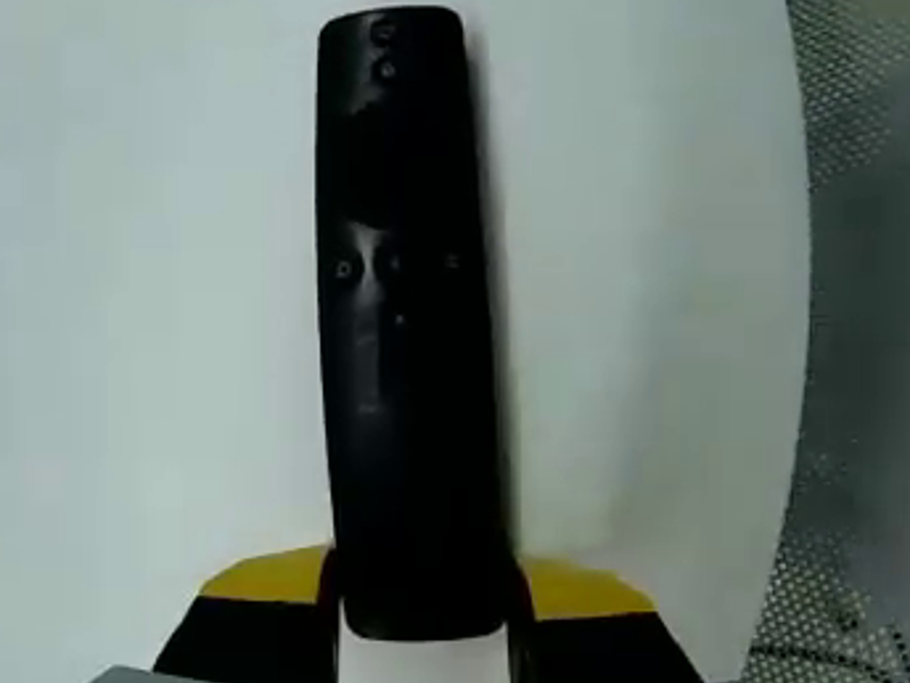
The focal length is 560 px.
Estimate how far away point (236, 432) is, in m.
0.134
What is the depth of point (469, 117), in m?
0.120
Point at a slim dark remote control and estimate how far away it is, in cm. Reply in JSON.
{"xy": [424, 562], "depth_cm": 10.5}
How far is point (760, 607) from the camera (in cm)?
11.8
